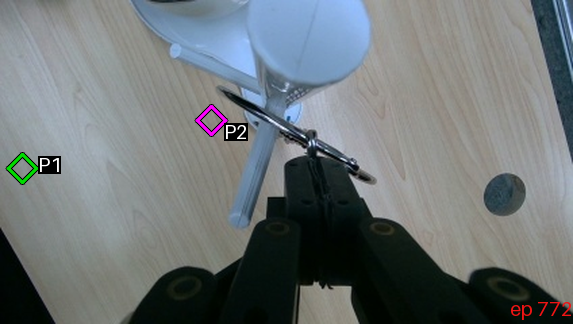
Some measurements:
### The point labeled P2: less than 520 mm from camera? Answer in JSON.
{"answer": true}

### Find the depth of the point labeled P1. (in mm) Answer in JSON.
{"answer_mm": 288}

